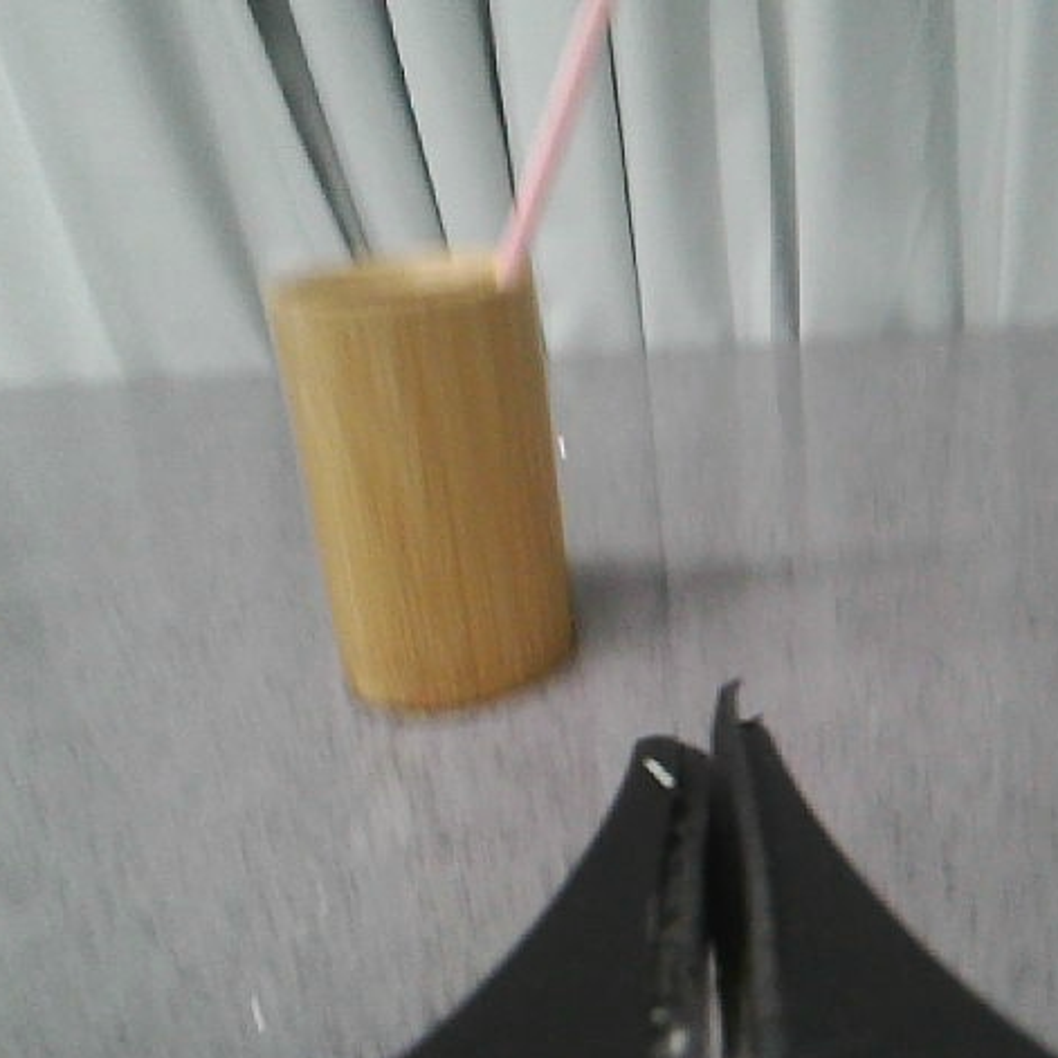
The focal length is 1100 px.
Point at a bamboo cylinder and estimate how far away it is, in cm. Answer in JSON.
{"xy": [414, 365], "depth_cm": 31.8}
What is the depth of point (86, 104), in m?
0.728
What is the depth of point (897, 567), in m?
0.434
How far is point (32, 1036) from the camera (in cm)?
25.1
